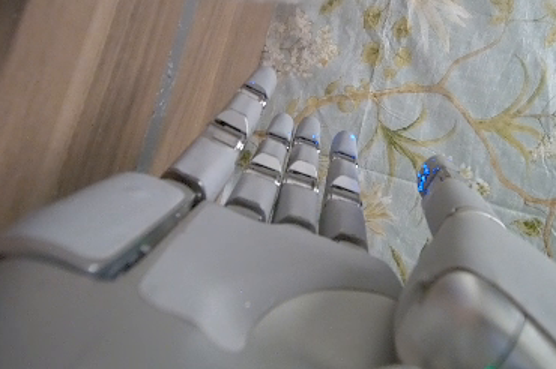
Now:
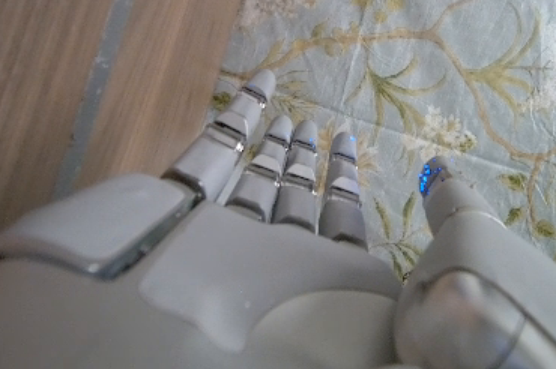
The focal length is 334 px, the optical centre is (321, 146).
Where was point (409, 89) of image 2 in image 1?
[420, 140]
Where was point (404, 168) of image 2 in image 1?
[419, 216]
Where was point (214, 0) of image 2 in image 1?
[235, 76]
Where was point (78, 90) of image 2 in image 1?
hidden
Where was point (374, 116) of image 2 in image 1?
[387, 167]
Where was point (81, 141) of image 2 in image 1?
hidden
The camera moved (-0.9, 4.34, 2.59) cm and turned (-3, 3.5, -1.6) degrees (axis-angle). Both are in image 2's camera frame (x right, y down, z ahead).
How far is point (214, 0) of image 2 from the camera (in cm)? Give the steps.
In image 1: (235, 76)
Lens distortion: small, but non-square pixels can throw off triangulation
Estimated depth ≈ 35.4 cm
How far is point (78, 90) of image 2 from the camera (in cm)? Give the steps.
In image 1: hidden, so can't triangulate
Estimated depth ≈ 18.2 cm
